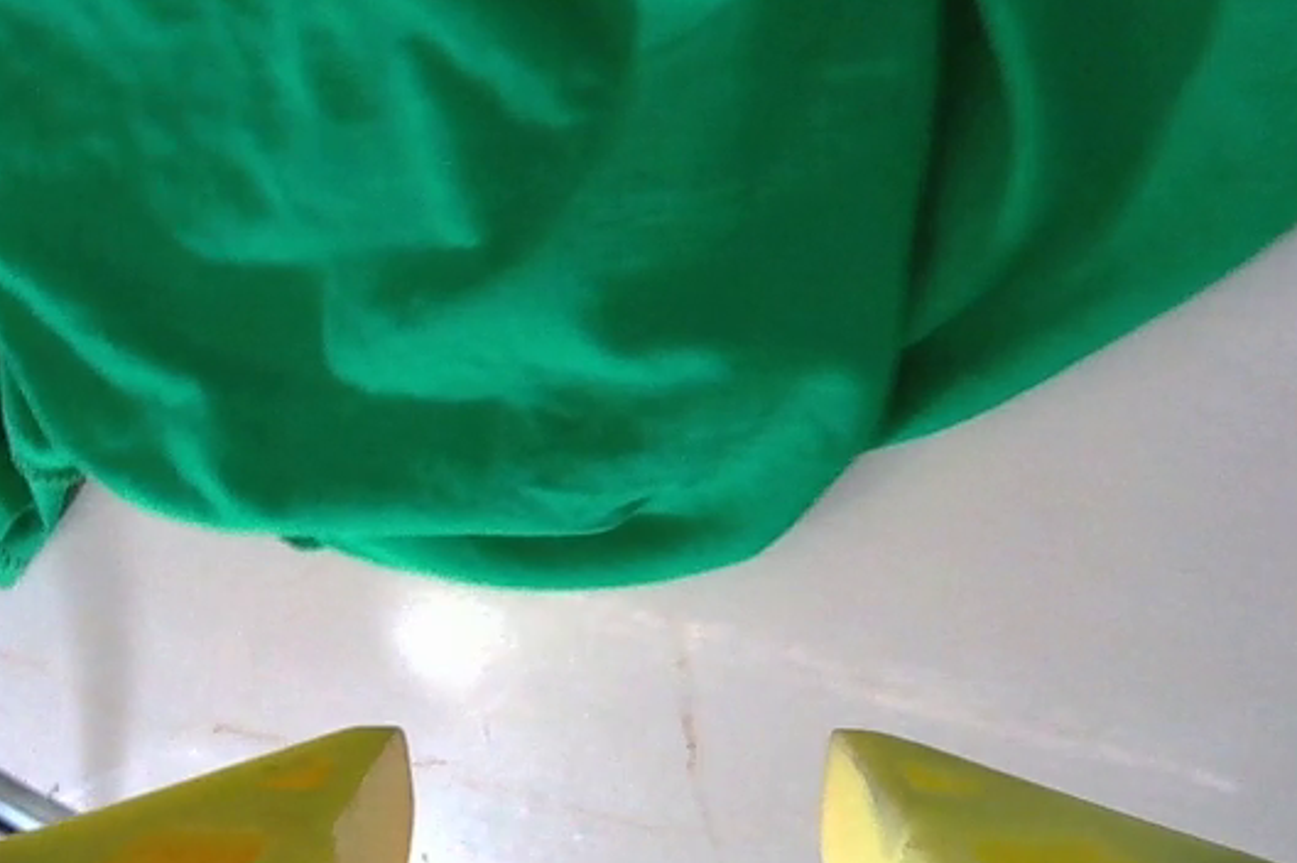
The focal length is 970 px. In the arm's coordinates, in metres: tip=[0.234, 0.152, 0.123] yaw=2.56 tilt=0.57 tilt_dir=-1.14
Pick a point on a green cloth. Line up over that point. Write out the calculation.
Green cloth: pixel (479, 209)
Going straight down, the gripper lands at: (887, 513)
Error right in the image ≈ -0.078 m
Error up in the image ≈ 0.059 m
Image right, in the arm's axes = (cos(yaw), sin(yaw)) = (cos(2.56), sin(2.56)) = (-0.836, 0.549)
Image up, in the arm's axes = (-sin(yaw), cos(yaw)) = (-0.549, -0.836)
Move = error right · image right + error up · image up = -0.078 · (-0.836, 0.549) + 0.059 · (-0.549, -0.836) = (0.033, -0.092) m
Target = tip + move = (0.234, 0.152) + (0.033, -0.092) = (0.267, 0.060) m
Distance to move = √(0.033² + (-0.092)²) = 0.098 m
Lined up before the move (within 0.02 m)? 0.098 ≥ 0.02, so no
